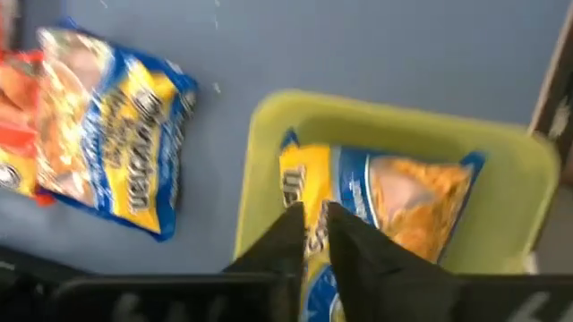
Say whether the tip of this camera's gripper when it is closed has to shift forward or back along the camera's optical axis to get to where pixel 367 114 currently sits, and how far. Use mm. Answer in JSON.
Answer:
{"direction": "forward", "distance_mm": 79}

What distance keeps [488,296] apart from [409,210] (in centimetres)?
11.6

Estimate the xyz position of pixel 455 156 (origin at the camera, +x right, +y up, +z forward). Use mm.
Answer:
(105, 5, 183)

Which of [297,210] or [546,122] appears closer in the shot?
[297,210]

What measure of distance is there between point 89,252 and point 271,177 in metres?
0.186

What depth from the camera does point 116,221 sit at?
0.702ft

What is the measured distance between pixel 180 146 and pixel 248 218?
0.250 feet

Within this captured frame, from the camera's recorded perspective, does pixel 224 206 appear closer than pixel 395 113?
No

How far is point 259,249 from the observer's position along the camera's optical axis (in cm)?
6.9

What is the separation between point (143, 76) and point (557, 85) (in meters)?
0.252

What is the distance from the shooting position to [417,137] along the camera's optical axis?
7.27 inches

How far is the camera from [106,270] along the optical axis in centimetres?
25.8

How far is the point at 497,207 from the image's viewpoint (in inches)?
7.04

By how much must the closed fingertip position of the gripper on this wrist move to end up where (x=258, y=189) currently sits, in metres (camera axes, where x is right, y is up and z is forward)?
(-0.033, 0.000, 0.106)

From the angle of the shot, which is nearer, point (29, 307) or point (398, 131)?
point (398, 131)

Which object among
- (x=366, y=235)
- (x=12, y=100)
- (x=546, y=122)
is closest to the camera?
(x=366, y=235)

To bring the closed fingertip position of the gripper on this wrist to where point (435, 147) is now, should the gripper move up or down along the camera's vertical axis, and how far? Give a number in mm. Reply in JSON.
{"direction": "up", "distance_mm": 30}

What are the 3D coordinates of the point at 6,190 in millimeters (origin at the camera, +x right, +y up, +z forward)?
(-261, -24, 266)

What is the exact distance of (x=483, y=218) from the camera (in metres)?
0.183

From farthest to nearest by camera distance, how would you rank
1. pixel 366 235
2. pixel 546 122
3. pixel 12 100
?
1. pixel 12 100
2. pixel 546 122
3. pixel 366 235

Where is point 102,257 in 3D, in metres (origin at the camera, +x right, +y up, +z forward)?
(-0.166, -0.084, 0.256)

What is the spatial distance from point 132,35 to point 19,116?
0.354 ft

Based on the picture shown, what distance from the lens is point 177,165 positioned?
0.725 feet

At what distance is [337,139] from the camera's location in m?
0.195

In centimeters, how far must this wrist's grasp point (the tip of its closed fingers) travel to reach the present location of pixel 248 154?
11.3

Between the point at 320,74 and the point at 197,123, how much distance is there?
0.097m

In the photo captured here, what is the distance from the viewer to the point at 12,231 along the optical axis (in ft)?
0.894
